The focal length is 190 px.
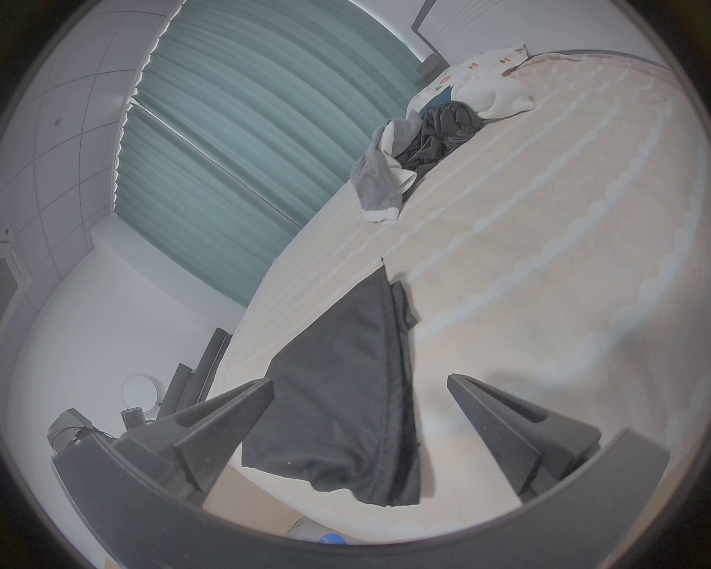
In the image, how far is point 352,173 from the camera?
0.42 meters

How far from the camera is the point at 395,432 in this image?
11.5cm

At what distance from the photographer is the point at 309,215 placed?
5.574 ft

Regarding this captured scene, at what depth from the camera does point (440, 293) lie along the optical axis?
17.4 cm

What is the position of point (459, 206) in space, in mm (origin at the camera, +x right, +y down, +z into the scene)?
(134, -101, 218)

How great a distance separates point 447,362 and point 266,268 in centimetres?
229.2

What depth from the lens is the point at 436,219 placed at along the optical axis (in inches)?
9.49

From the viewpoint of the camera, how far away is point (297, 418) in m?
0.20

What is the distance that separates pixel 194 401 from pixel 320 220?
2326 millimetres

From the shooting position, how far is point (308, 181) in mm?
1487

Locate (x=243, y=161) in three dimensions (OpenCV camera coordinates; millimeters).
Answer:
(-959, -1059, 1329)

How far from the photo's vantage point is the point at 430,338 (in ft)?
0.51

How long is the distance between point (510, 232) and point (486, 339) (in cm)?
10.4

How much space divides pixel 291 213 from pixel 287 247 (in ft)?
1.37

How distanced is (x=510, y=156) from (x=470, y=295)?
21.7 centimetres

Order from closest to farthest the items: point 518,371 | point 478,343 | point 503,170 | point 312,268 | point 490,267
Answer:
1. point 518,371
2. point 478,343
3. point 490,267
4. point 503,170
5. point 312,268

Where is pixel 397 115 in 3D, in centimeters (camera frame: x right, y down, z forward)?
(31.3, -125.7, 111.7)

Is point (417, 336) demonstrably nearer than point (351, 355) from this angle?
Yes

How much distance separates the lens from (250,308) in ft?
3.74

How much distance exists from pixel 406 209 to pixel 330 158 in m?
1.39

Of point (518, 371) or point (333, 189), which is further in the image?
point (333, 189)

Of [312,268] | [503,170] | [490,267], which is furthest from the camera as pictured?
[312,268]

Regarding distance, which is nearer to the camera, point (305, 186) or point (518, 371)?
point (518, 371)
